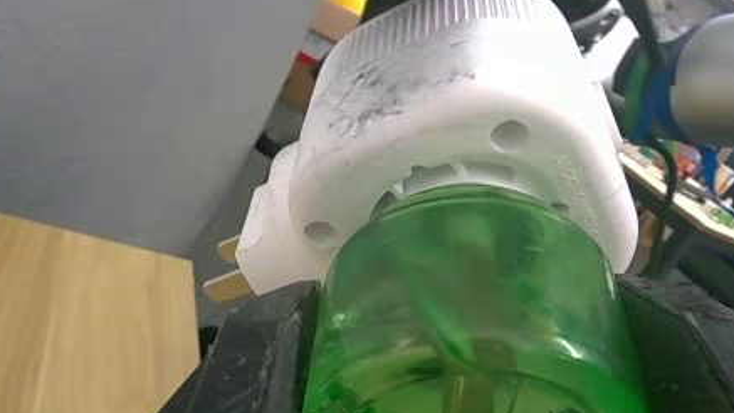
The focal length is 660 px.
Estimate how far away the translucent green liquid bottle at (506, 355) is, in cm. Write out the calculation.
Real span ≈ 3.9 cm
Endpoints: (313, 355), (634, 355)
Span in the image = 634 - 313 = 321 px
Distance = focal length * real span / span in the image = 660 * 3.9 / 321 = 8.0 cm
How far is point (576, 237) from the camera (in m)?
0.090
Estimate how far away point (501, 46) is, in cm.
10.2
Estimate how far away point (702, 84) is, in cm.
31.9
